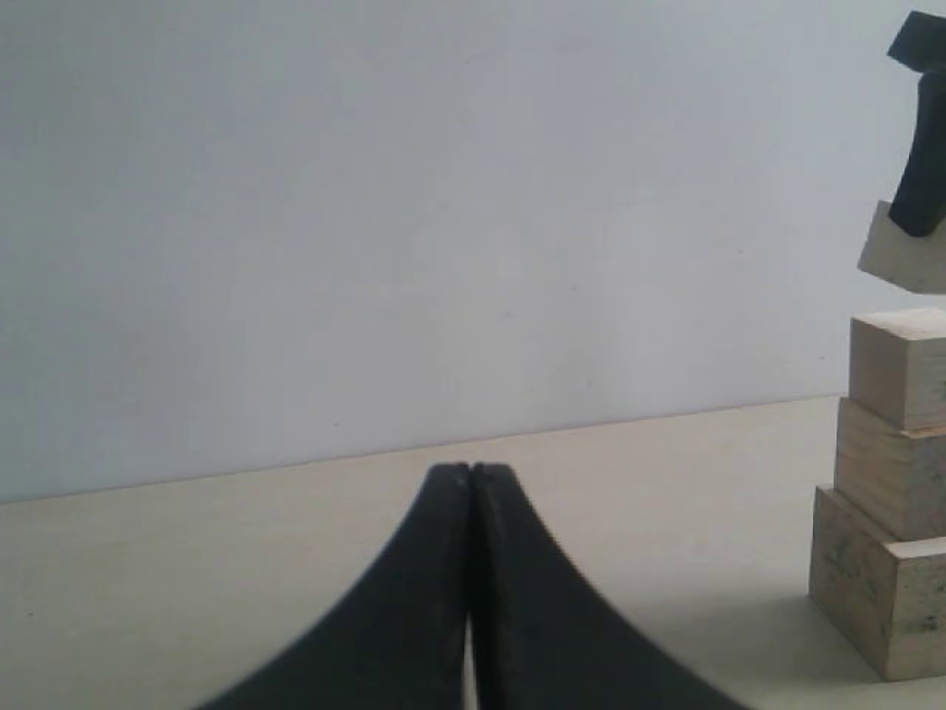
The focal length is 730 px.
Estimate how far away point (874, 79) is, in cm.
68.8
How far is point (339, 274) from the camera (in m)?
0.673
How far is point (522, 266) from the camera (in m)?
0.694
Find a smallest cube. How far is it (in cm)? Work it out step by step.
Location: (897, 348)
Edges: (897, 311), (897, 425)
Size in pixels = 425 - 311 = 114 px
Real size ≈ 6.5 cm
Depth = focal length · real size / size in pixels = 730 · 6.5 / 114 = 41.6 cm
